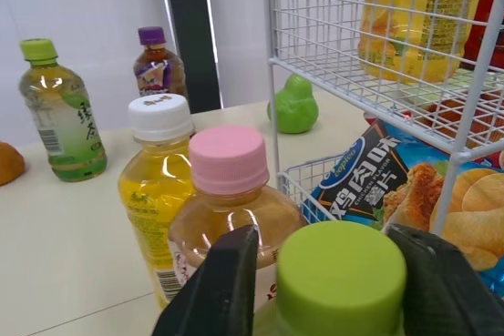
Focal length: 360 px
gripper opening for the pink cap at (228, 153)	2.8 centimeters
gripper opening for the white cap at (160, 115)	2.9 centimeters
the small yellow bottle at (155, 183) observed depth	18.2 centimeters
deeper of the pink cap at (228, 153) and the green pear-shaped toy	the green pear-shaped toy
